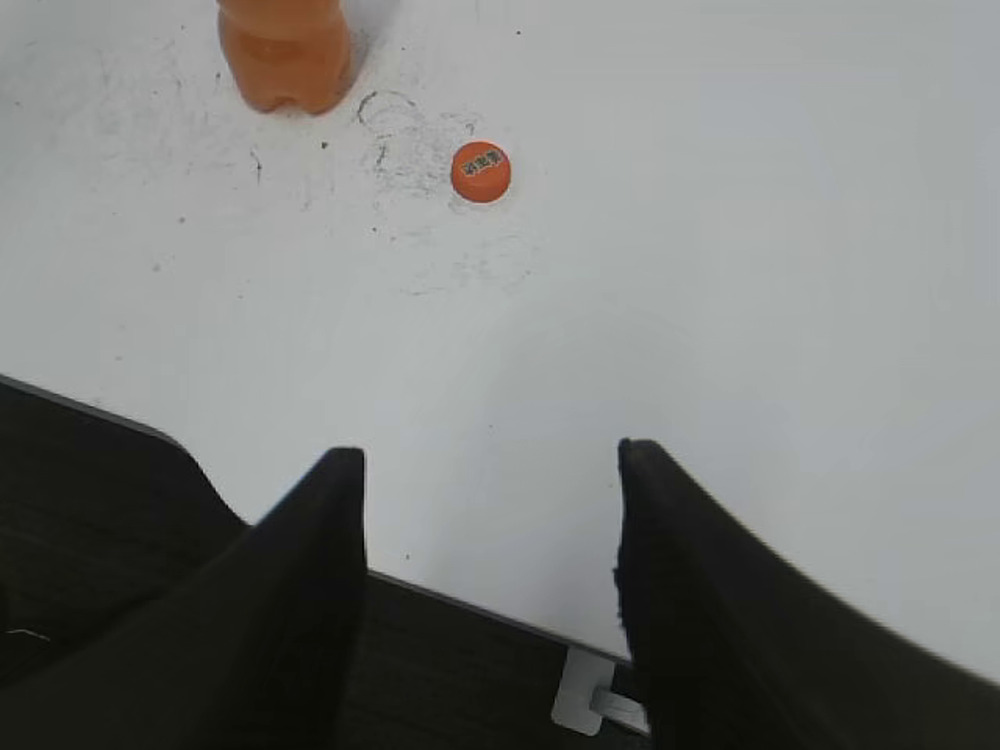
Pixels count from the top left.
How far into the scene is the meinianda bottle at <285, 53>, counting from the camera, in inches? The meinianda bottle at <285, 53> lies at roughly 13.7 inches from the camera.
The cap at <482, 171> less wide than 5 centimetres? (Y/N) Y
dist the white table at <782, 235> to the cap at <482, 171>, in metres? A straight line from the white table at <782, 235> to the cap at <482, 171> would be 0.153 metres long.
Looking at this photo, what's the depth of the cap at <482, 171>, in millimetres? The cap at <482, 171> is at a depth of 368 millimetres.
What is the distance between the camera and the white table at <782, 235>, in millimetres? In camera coordinates, the white table at <782, 235> has a depth of 384 millimetres.
